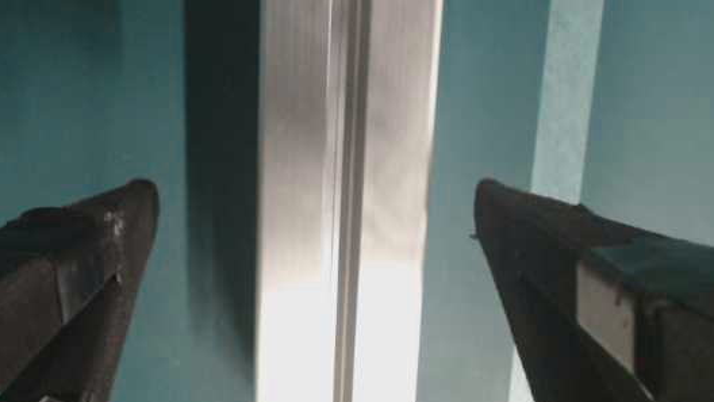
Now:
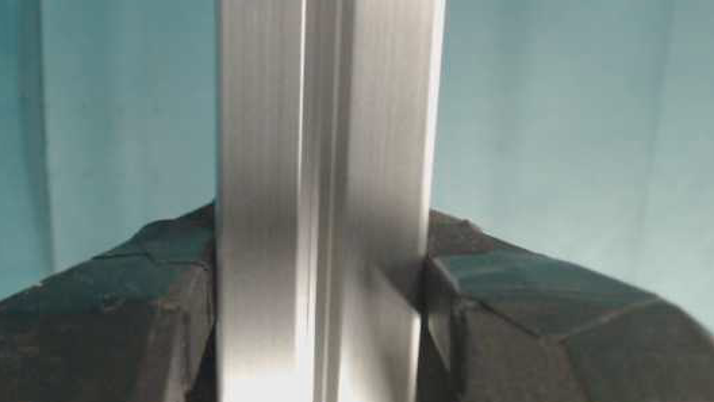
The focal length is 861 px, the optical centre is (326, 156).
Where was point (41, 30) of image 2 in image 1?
out of view
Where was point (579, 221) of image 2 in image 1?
out of view
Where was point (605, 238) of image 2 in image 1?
out of view
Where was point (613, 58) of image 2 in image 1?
out of view
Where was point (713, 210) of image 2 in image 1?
out of view
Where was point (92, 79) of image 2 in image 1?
out of view
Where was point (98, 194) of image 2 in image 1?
out of view
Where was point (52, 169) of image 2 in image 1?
out of view
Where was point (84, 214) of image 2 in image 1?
out of view
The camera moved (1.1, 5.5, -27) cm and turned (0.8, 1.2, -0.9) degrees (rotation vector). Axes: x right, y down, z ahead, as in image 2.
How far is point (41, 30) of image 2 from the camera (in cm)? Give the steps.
Same point in image 1: out of view, so can't triangulate
Depth ≈ 45.7 cm
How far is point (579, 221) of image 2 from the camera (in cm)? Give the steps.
Same point in image 1: out of view, so can't triangulate
Depth ≈ 47.9 cm
